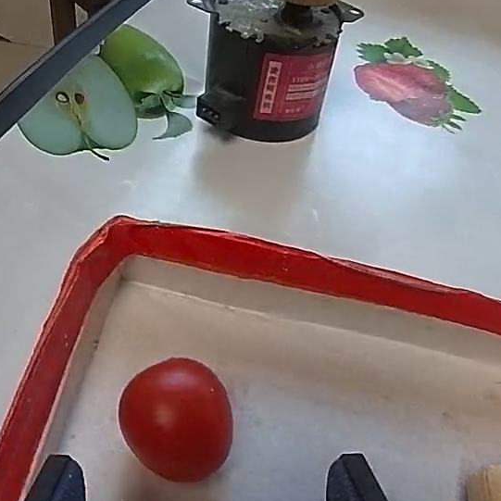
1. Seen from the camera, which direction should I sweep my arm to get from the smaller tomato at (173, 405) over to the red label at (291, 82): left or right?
right
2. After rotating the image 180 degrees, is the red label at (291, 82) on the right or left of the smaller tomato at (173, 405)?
left
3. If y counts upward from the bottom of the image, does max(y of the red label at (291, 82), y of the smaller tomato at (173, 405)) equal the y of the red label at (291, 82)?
yes
